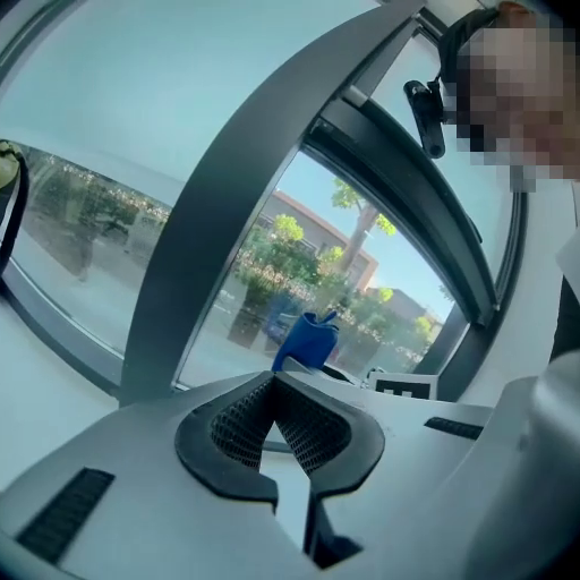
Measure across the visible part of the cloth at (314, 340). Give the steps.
Physical size ≈ 7.8 cm
Edges: (284, 341), (338, 340)
Size in the image = √((338 - 284)² + (341 - 340)²) = 54 px
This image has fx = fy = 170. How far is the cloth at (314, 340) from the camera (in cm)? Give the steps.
Depth = focal length × physical size / size in the image = 170 × 7.8 / 54 = 24.6 cm
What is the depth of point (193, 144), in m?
0.23
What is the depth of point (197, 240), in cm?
17.0
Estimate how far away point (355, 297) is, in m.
0.41
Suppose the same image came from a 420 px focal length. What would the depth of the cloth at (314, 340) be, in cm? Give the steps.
Depth = focal length × physical size / size in the image = 420 × 7.8 / 54 = 60.7 cm
